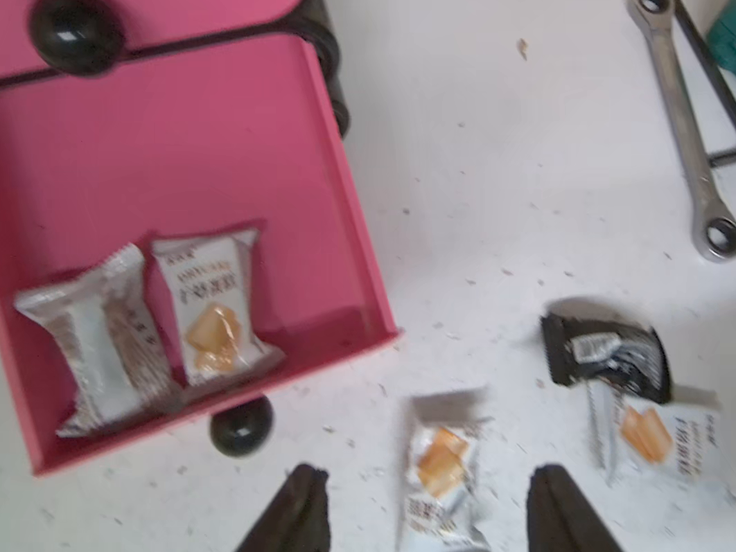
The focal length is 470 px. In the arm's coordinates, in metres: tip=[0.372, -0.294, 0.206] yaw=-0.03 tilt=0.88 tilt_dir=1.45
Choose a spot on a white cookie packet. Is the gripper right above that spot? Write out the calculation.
White cookie packet: pixel (443, 542)
Spot straight below the gripper: (393, 453)
Gap right in the image ≈ 0.026 m
Gap up in the image ≈ -0.039 m
Image right, in the arm's axes = (cos(yaw), sin(yaw)) = (cos(-0.03), sin(-0.03)) = (1.000, -0.030)
Image up, in the arm's axes = (-sin(yaw), cos(yaw)) = (0.030, 1.000)
Move = gap right × image right + gap up × image up = 0.026 × (1.000, -0.030) + (-0.039) × (0.030, 1.000) = (0.025, -0.040) m
Goal = tip + move = (0.372, -0.294) + (0.025, -0.040) = (0.397, -0.334) m
Length of the move = √(0.025² + (-0.040)²) = 0.047 m
Lined up (within 0.02 m)? 0.047 ≥ 0.02, so no
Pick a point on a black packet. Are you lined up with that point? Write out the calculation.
Black packet: pixel (614, 352)
Spot straight below the gripper: (393, 453)
Gap right in the image ≈ 0.127 m
Gap up in the image ≈ 0.051 m
Image right, in the arm's axes = (cos(yaw), sin(yaw)) = (cos(-0.03), sin(-0.03)) = (1.000, -0.030)
Image up, in the arm's axes = (-sin(yaw), cos(yaw)) = (0.030, 1.000)
Move = gap right × image right + gap up × image up = 0.127 × (1.000, -0.030) + 0.051 × (0.030, 1.000) = (0.129, 0.047) m
Goal = tip + move = (0.372, -0.294) + (0.129, 0.047) = (0.501, -0.247) m
Length of the move = √(0.129² + 0.047²) = 0.137 m
Lined up (within 0.02 m)? 0.137 ≥ 0.02, so no
